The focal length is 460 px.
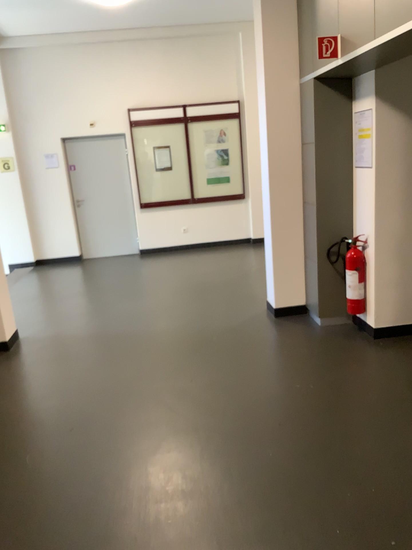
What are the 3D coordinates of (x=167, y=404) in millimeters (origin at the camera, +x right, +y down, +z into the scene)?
(-247, 884, 3025)

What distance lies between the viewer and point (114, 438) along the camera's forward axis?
8.84ft

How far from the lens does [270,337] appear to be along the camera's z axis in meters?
3.99

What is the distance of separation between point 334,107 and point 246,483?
9.48 feet

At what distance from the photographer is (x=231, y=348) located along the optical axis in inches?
150

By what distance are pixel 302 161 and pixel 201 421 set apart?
95.3 inches

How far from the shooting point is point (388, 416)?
2.68 m

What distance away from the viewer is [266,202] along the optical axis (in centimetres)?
422

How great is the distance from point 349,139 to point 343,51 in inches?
37.1

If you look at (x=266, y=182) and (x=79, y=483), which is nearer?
(x=79, y=483)

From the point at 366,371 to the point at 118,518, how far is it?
195 cm

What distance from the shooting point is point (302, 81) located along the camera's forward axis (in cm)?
366

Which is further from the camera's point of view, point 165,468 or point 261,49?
point 261,49

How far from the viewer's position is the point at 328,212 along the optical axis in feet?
13.1

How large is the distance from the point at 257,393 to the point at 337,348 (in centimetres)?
94

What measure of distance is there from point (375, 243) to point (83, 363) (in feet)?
8.24

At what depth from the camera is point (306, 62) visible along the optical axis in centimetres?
365

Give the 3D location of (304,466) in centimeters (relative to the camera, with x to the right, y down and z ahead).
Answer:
(50, 99, 232)

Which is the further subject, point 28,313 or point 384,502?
point 28,313

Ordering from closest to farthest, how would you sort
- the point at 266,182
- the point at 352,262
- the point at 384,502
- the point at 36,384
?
1. the point at 384,502
2. the point at 36,384
3. the point at 352,262
4. the point at 266,182

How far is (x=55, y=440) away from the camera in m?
2.72

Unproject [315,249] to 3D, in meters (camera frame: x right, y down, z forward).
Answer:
(1.00, -0.18, 4.18)

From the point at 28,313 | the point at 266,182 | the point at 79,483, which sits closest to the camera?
the point at 79,483
